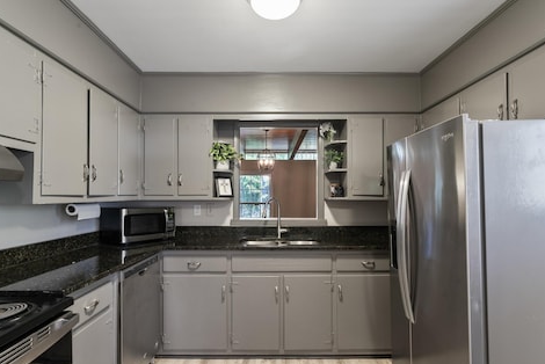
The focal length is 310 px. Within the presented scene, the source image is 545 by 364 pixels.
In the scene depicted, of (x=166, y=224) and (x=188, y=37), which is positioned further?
(x=166, y=224)

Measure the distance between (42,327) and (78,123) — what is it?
50.6 inches

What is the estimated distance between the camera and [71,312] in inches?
53.8

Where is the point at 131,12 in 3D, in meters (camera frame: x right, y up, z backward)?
(-0.90, 1.08, -1.98)

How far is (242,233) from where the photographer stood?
3194 millimetres

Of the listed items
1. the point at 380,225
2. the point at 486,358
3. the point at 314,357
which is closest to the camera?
the point at 486,358

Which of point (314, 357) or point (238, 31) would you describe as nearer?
point (238, 31)

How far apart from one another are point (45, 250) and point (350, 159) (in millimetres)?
2576

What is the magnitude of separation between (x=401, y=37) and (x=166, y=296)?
278 cm

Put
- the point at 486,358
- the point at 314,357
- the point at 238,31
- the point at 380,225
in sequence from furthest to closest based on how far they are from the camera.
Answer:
the point at 380,225 → the point at 314,357 → the point at 238,31 → the point at 486,358

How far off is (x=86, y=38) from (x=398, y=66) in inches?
98.9

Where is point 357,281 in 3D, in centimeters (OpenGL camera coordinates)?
(72, -85, -263)

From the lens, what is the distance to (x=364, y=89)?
9.91 feet

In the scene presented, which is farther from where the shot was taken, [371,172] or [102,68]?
[371,172]

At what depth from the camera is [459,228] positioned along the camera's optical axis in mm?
1432

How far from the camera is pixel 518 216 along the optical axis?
139cm

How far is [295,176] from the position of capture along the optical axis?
3280mm

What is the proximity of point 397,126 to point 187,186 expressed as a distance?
2.10m

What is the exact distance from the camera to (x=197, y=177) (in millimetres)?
2990

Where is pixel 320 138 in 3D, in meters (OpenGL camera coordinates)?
(0.50, 0.45, -3.27)

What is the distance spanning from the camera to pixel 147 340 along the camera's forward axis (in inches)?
90.5

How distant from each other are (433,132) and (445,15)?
959mm

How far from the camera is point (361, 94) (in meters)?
3.02
